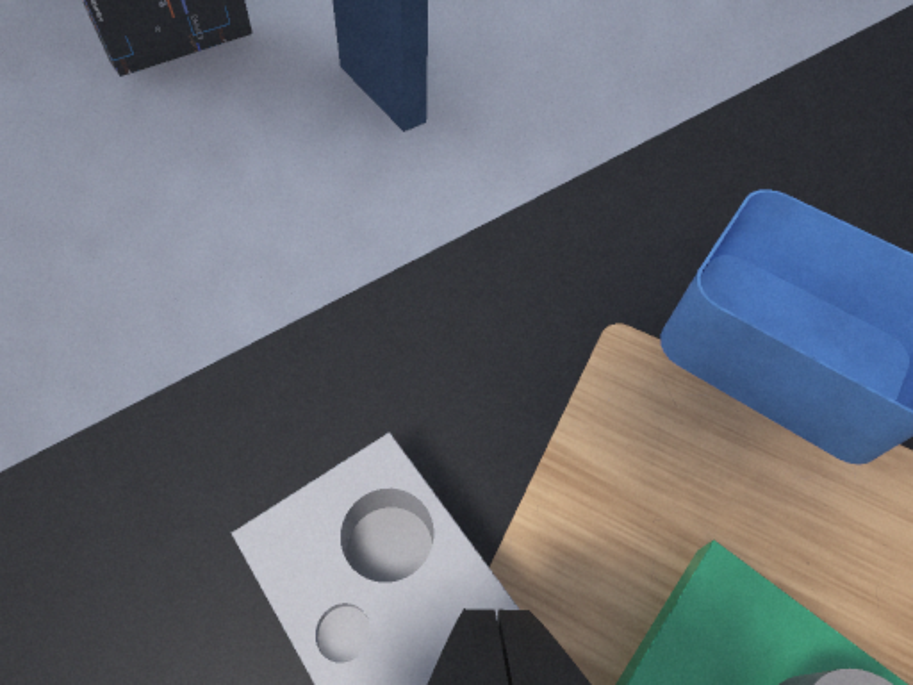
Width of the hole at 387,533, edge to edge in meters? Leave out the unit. 0.033
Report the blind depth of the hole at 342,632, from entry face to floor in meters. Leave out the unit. 0.006
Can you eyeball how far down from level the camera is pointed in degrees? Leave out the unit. 58
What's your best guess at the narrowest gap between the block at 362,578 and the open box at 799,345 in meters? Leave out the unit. 0.151
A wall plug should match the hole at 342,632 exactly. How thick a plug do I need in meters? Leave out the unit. 0.018
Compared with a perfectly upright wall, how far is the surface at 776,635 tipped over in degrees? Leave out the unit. 90
